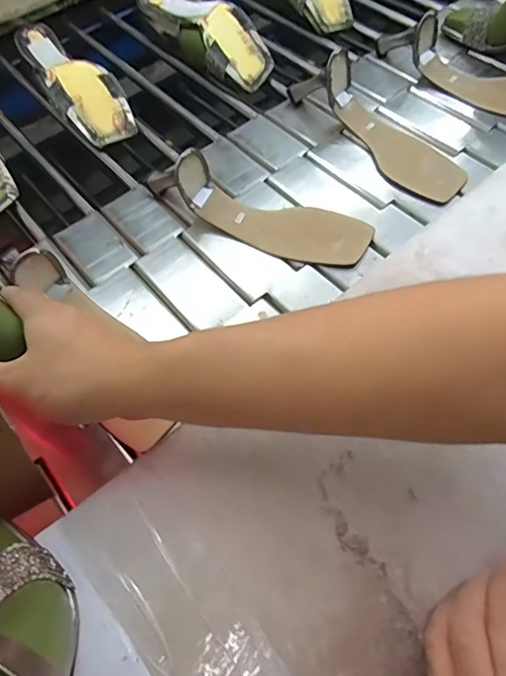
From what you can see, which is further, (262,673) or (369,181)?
(369,181)

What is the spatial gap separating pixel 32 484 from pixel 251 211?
351 mm

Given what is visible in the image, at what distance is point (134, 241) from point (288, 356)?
12.91 inches

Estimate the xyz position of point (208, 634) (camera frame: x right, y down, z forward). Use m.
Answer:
(-0.027, 0.180, 0.288)

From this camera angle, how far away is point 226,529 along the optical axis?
32.0 centimetres

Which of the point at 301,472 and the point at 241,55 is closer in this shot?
the point at 301,472

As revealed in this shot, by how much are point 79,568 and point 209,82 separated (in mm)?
648

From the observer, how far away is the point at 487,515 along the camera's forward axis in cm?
32.4

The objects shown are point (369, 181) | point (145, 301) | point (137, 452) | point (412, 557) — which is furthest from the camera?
point (369, 181)

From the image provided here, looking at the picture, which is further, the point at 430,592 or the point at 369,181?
the point at 369,181

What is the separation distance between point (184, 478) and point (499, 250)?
33.3 centimetres

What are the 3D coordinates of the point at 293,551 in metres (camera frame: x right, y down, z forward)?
(0.026, 0.138, 0.310)

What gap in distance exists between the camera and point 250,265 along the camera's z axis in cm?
50.3

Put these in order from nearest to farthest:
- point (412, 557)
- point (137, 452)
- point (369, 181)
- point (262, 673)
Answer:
point (262, 673), point (412, 557), point (137, 452), point (369, 181)

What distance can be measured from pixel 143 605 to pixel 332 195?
446mm

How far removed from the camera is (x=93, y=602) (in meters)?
0.296

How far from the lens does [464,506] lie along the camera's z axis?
326 millimetres

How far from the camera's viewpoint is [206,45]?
2.090ft

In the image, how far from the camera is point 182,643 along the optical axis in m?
0.286

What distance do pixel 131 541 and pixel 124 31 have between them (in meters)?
0.815

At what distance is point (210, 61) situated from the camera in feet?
2.127

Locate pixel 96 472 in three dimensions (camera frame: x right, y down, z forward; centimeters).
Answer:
(-15.5, 13.3, 47.2)

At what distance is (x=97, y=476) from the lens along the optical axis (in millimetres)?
472
